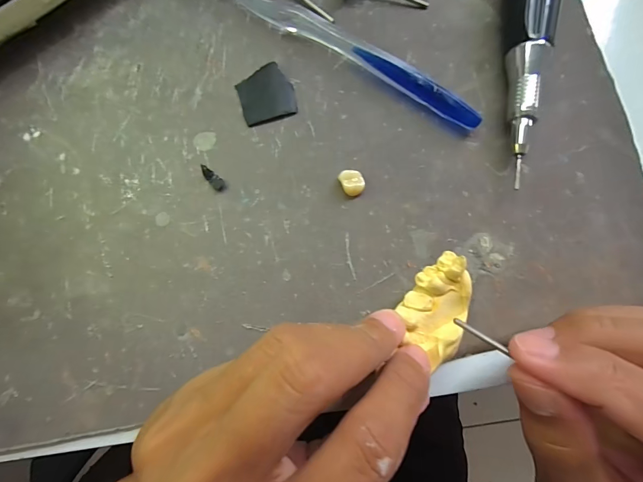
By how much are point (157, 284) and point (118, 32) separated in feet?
0.456

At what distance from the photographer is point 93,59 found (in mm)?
168

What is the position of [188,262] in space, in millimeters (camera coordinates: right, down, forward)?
(-62, 10, 148)

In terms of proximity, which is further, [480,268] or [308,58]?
[308,58]

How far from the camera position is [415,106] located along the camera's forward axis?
164 millimetres

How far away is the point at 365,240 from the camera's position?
151 mm

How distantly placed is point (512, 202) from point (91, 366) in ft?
0.681

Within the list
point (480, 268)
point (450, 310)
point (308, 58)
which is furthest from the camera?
point (308, 58)

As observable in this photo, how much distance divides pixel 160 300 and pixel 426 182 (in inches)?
5.39

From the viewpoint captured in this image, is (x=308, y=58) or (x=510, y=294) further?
(x=308, y=58)

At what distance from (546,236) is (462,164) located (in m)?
0.052

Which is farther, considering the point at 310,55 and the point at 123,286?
the point at 310,55

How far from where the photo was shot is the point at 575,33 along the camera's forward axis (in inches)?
6.68

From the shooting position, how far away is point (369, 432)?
0.273 feet

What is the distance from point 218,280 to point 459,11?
0.192 m

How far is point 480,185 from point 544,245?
0.041m

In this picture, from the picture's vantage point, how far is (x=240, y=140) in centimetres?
15.9

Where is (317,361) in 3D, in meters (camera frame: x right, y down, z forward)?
(-0.001, 0.031, 0.081)

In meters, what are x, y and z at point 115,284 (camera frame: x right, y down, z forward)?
(-0.094, 0.020, 0.146)

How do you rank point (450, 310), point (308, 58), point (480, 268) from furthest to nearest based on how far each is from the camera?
point (308, 58)
point (480, 268)
point (450, 310)

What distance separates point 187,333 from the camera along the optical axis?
142 mm

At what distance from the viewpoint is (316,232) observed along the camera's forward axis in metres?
0.151

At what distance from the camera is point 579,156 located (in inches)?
6.29
